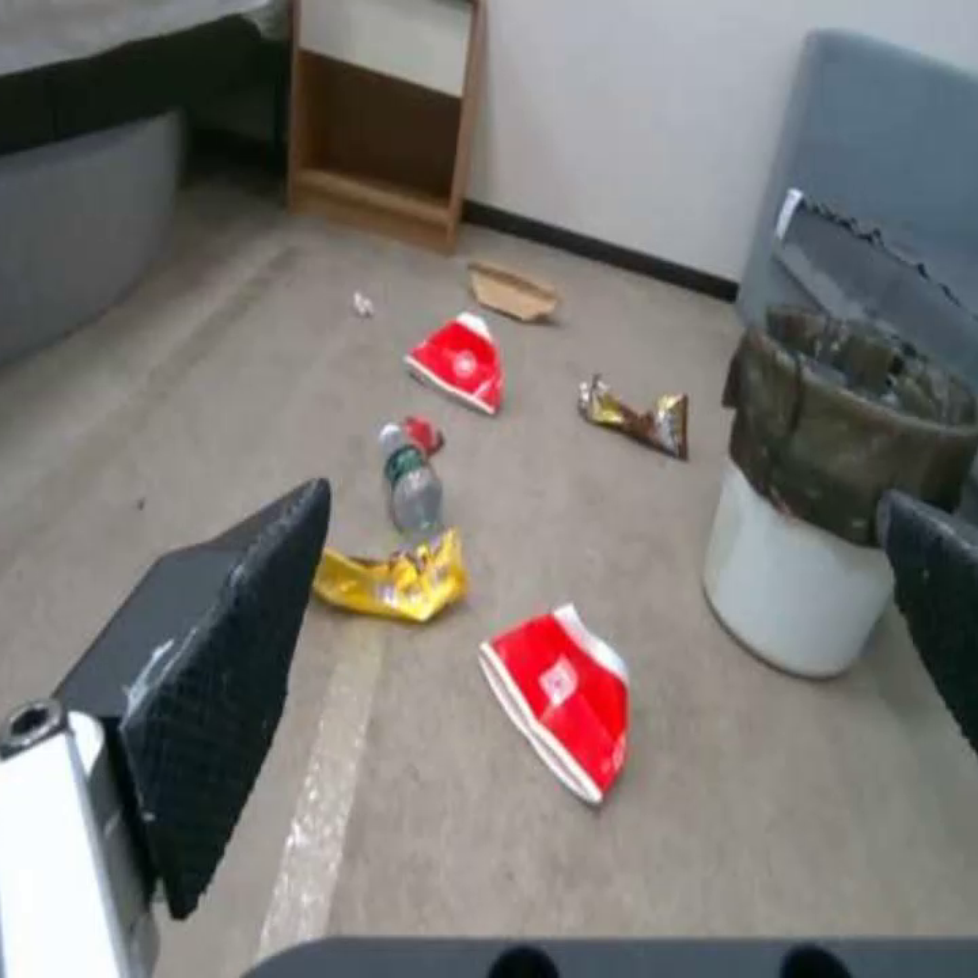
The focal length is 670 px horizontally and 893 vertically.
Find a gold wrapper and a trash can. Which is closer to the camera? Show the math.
Gold wrapper: at (659, 429), depth: about 109.0 cm
Trash can: at (845, 416), depth: about 62.8 cm
Compare the depths: 62.8 < 109.0
Closer to the camera: trash can
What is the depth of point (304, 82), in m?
1.468
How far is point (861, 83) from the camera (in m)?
1.555
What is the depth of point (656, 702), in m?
0.668
